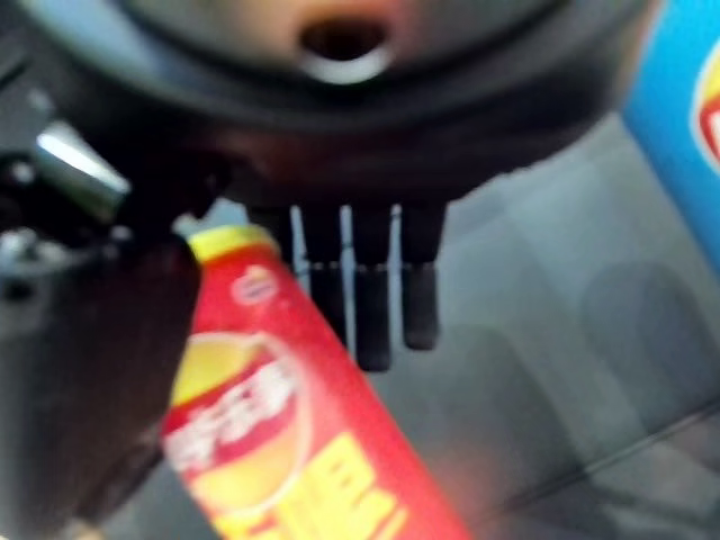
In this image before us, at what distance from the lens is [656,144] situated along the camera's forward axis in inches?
4.40

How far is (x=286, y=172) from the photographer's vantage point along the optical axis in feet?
0.207

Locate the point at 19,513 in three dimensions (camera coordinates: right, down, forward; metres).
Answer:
(-0.065, 0.044, 0.062)

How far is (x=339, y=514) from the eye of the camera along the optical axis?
0.284 ft

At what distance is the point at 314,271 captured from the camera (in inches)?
4.47

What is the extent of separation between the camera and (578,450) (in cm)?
22.9

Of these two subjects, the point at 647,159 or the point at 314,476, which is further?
the point at 647,159

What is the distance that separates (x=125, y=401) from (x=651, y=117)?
0.170 meters

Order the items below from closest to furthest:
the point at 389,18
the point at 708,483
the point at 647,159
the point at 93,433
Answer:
1. the point at 389,18
2. the point at 93,433
3. the point at 647,159
4. the point at 708,483

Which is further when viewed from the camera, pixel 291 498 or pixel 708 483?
pixel 708 483

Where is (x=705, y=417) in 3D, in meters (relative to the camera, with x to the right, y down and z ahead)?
(0.210, 0.083, 0.202)

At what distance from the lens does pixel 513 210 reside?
249mm

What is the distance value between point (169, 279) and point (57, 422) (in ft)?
0.106

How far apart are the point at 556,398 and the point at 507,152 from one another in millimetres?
229

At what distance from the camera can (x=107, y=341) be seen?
0.062 m

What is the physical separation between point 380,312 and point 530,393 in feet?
0.586

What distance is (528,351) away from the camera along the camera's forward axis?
0.239m
